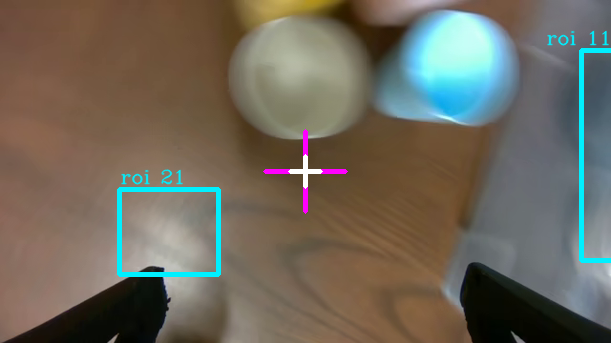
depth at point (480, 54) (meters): 0.22
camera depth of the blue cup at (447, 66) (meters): 0.22
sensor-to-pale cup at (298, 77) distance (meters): 0.28
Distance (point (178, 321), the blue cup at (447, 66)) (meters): 0.30
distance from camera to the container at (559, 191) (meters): 0.35
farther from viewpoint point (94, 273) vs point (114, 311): point (94, 273)
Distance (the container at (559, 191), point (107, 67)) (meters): 0.47
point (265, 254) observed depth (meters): 0.28
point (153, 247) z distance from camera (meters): 0.26
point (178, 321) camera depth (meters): 0.27
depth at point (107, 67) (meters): 0.24
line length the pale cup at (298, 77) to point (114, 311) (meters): 0.24
